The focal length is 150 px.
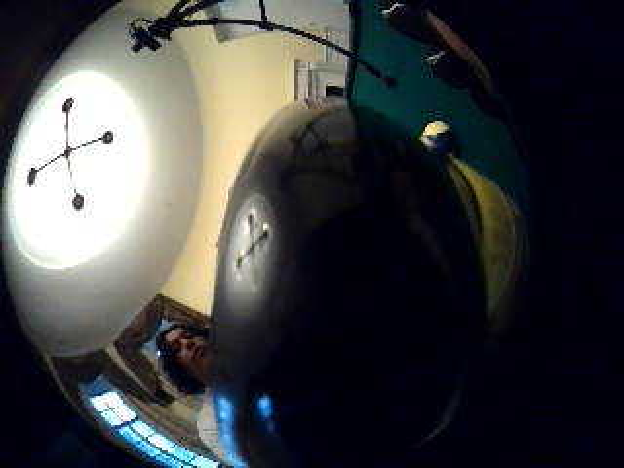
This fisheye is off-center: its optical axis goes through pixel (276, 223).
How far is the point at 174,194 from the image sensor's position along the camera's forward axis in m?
3.088

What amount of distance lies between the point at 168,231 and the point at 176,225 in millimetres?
244

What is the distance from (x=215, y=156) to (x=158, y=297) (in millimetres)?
3462

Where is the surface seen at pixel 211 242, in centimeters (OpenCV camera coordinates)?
(-151.5, 44.4, 333.3)

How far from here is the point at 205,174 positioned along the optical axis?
3.650 m

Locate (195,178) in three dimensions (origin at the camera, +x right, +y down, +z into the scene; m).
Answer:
(-2.058, -1.161, 3.476)

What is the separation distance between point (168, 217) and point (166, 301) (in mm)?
1850

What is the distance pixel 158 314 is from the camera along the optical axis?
2050 mm

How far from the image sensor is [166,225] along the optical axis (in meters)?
2.996

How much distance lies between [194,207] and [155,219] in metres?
1.064

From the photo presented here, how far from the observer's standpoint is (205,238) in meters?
3.390

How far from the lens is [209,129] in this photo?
10.094ft

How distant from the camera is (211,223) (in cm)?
353.5

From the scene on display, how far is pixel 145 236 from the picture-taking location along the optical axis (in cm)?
252.8

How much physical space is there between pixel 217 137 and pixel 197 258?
289.3cm

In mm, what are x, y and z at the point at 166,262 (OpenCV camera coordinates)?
(-2560, 901, 2958)

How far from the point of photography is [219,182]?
3.664 m

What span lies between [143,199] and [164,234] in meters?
0.928
